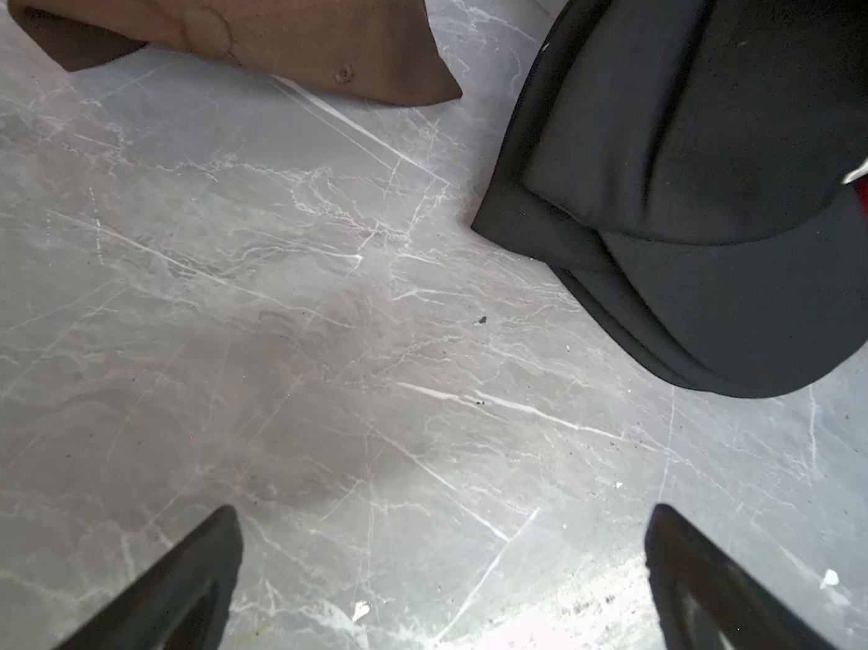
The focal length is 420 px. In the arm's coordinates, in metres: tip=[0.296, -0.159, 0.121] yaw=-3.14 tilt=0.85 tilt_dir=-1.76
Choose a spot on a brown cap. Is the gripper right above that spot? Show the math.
Brown cap: pixel (302, 5)
Where the gripper would land: (400, 492)
Gap right in the image ≈ -0.056 m
Gap up in the image ≈ 0.177 m
Image right, in the arm's axes = (cos(yaw), sin(yaw)) = (cos(-3.14), sin(-3.14)) = (-1.000, -0.002)
Image up, in the arm's axes = (-sin(yaw), cos(yaw)) = (0.002, -1.000)
Move = gap right · image right + gap up · image up = -0.056 · (-1.000, -0.002) + 0.177 · (0.002, -1.000) = (0.056, -0.177) m
Goal = tip + move = (0.296, -0.159) + (0.056, -0.177) = (0.352, -0.336) m
Length of the move = √(0.056² + (-0.177)²) = 0.186 m
Lined up (within 0.02 m)? 0.186 ≥ 0.02, so no
